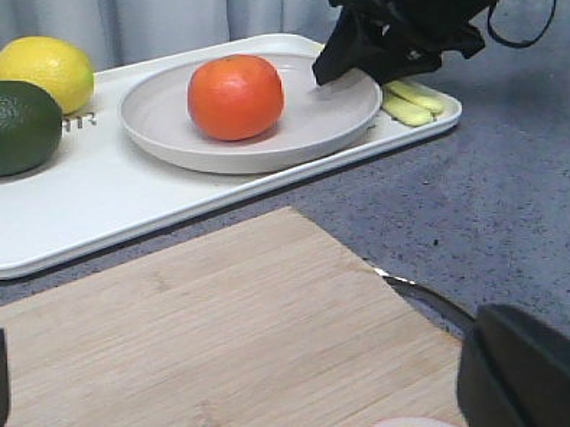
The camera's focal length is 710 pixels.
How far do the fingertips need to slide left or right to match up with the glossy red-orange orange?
0.008 m to the right.
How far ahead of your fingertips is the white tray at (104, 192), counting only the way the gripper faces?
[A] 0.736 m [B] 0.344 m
[B]
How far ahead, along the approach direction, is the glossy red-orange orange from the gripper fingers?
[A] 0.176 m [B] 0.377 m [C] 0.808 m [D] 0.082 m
[B]
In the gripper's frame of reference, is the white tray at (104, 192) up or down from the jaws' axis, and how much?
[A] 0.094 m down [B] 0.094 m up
[A]
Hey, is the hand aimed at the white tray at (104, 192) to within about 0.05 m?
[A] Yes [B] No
[B]
